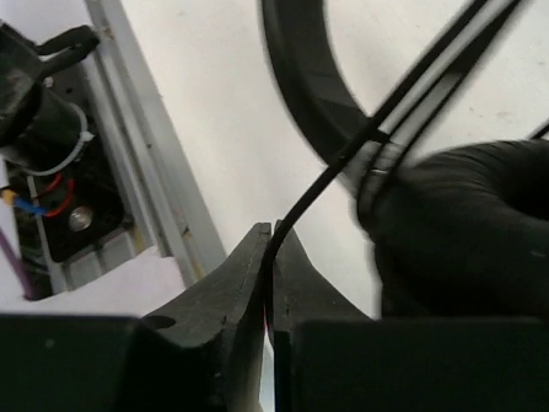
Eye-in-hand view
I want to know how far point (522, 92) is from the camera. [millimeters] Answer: 301
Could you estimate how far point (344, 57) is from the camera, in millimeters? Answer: 354
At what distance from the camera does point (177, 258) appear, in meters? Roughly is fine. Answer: 0.35
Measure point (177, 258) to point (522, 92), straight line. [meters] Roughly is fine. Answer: 0.26
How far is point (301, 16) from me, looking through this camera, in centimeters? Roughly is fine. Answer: 13
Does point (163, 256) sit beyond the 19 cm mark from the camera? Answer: yes
